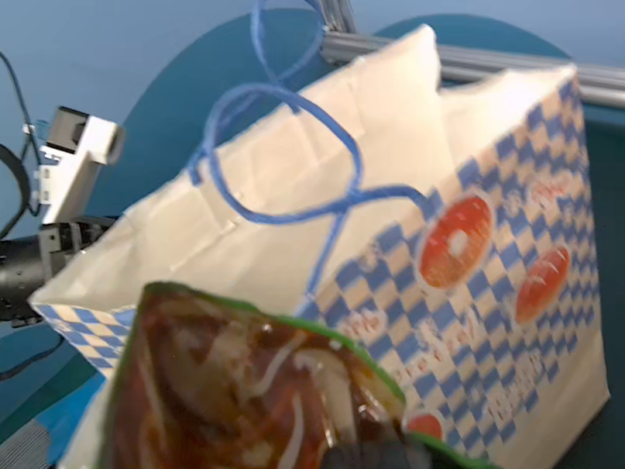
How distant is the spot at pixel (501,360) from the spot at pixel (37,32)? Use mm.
approximately 556 millimeters
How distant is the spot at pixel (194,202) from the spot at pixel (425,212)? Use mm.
approximately 152 millimeters
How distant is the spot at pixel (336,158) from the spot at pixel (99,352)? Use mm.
approximately 176 millimeters
